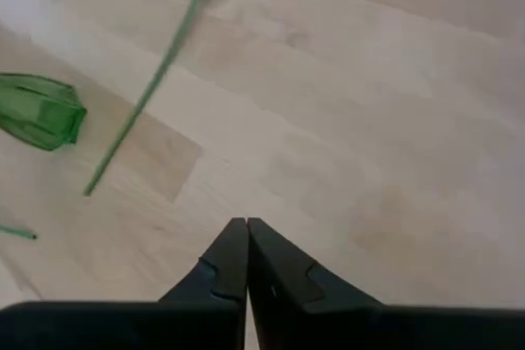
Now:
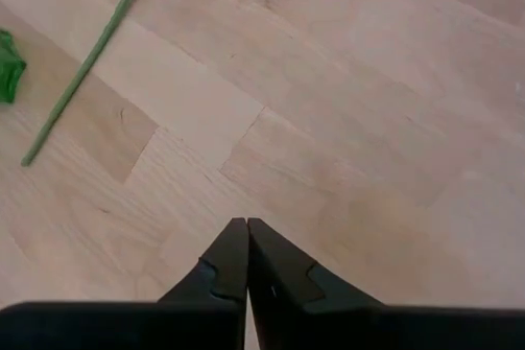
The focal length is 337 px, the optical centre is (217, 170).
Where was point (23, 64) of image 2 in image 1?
[84, 110]
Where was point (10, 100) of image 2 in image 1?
[74, 141]
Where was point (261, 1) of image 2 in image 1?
[284, 40]
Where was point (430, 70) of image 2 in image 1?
[435, 81]
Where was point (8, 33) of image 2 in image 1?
[72, 87]
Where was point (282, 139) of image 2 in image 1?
[312, 151]
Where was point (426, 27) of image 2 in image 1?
[426, 47]
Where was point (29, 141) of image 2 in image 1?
[90, 174]
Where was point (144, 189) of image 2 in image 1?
[193, 206]
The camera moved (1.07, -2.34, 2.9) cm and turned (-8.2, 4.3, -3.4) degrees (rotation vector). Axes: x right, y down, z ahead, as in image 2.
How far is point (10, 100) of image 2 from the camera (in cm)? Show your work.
In image 1: (74, 141)
Lens distortion: small
Without the rotation = (74, 141) rotated by (8.2, -4.3, 3.4) degrees = (43, 80)
Parallax in x = 43 − 10 = 33 px
Pixels from centre = 43 − 217 = -174 px
Depth = (focal length × move right − pixels from centre × move ahead) ÷ parallax = (337 × 1.07 − (-174) × 2.9) ÷ 33 = (360.59 − (-504.6)) ÷ 33 = 865.19 ÷ 33 = 26.2 cm
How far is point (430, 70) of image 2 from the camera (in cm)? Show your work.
In image 1: (435, 81)
Lens distortion: small
Without the rotation = (435, 81) rotated by (8.2, -4.3, 3.4) degrees = (416, 45)
Parallax in y = 45 − 70 = -25 px
Pixels from centre = 45 − 170 = -125 px
Depth = (focal length × move down − pixels from centre × move ahead) ÷ parallax = (337 × (-2.34) − (-125) × 2.9) ÷ (-25) = (-788.58 − (-362.5)) ÷ (-25) = -426.08 ÷ (-25) = 17.0 cm
